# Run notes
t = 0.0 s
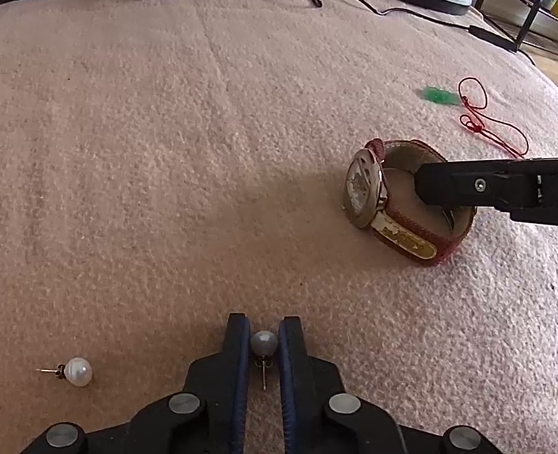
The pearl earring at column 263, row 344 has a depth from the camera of 117 millimeters.
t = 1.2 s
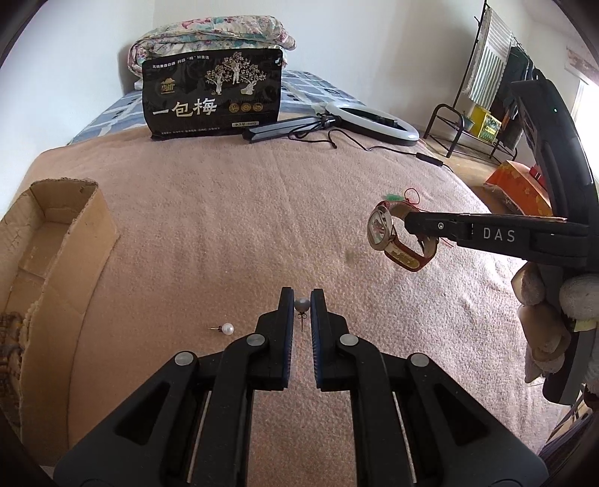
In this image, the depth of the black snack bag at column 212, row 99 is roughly 308 millimeters.
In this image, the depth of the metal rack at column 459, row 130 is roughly 1312 millimeters.
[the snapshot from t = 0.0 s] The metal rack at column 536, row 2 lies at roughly 1228 millimeters from the camera.
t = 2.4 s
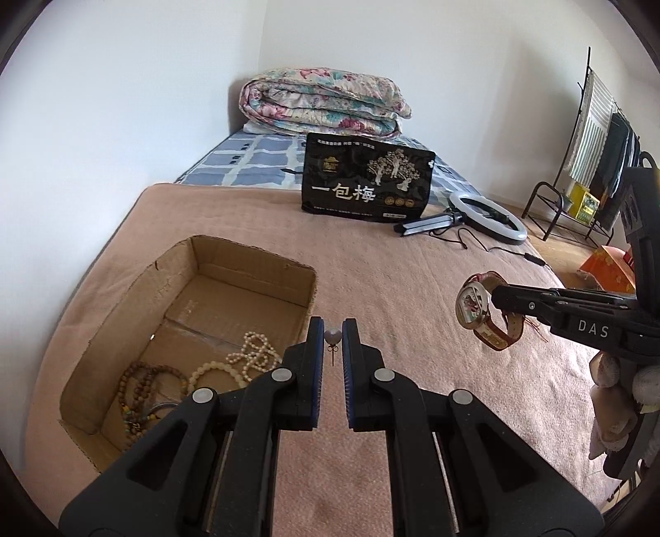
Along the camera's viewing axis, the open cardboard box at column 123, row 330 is 180 millimeters out.
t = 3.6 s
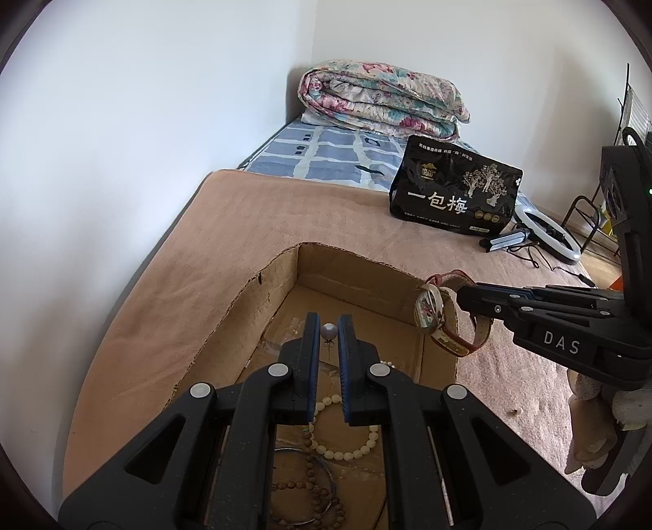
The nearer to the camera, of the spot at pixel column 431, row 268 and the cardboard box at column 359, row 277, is the cardboard box at column 359, row 277.
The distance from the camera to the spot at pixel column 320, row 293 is 274 millimeters.
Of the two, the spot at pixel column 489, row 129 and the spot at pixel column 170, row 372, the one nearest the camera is the spot at pixel column 170, row 372.
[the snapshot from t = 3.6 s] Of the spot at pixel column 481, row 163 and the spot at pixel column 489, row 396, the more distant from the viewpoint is the spot at pixel column 481, row 163.
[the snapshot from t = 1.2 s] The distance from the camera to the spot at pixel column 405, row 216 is 182 millimeters.
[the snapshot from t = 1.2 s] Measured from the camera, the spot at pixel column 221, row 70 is 281 millimeters away.
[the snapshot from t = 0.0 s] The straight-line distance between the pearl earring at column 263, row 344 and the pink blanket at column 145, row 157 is 95 millimeters.
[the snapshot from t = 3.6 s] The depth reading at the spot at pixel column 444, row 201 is 388 millimeters.
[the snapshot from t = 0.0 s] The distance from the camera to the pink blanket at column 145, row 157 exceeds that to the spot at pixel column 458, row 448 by 101 millimeters.
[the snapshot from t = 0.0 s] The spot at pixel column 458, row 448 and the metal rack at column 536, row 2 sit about 1898 millimeters from each other.
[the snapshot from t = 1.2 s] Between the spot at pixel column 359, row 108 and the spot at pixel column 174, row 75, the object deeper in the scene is the spot at pixel column 359, row 108.
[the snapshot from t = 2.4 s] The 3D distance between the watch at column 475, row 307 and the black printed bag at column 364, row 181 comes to 339 millimeters.
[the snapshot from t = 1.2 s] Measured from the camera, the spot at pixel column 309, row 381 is 135 millimeters away.
